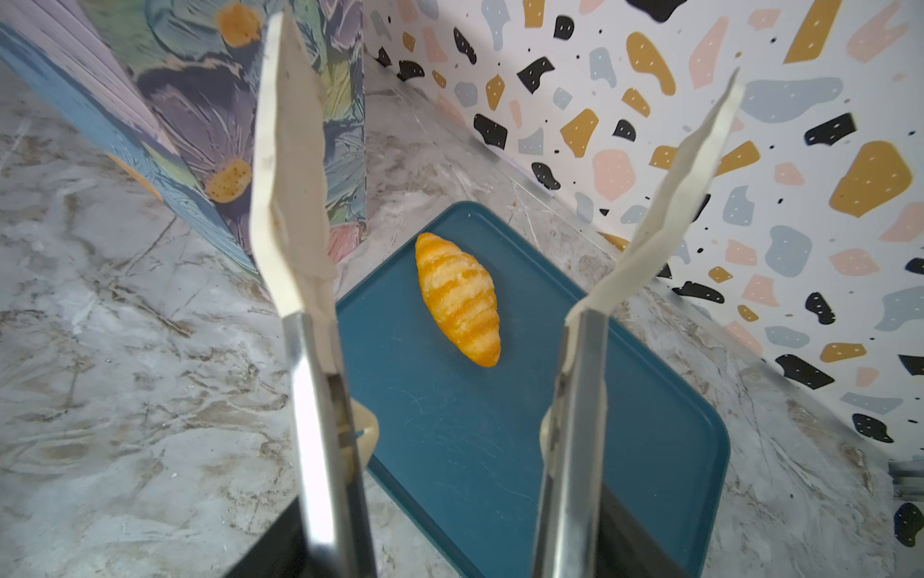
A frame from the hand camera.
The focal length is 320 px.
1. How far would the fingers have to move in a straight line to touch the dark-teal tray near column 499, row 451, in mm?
213mm.
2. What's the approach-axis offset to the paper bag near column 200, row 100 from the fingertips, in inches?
4.2in.
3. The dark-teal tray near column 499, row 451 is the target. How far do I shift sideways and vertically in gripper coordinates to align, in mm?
Right: 42mm, then down: 162mm.
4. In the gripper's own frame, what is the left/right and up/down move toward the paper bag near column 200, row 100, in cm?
Left: 11.4cm, then up: 9.2cm.
